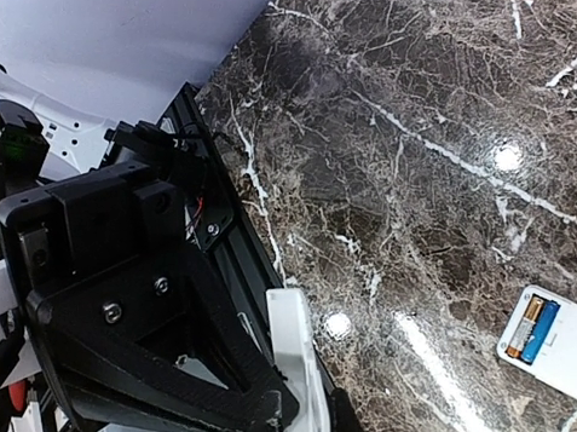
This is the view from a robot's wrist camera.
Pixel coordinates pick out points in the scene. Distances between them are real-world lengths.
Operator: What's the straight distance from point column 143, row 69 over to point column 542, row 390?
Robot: 64.2 cm
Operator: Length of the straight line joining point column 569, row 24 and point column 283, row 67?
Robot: 33.4 cm
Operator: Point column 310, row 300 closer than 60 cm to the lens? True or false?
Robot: true
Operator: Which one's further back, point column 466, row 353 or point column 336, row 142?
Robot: point column 336, row 142
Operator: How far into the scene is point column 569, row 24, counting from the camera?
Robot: 26.1 cm
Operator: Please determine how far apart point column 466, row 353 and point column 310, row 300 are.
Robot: 15.6 cm
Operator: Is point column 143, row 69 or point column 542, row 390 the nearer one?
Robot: point column 542, row 390
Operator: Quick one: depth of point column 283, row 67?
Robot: 49.3 cm
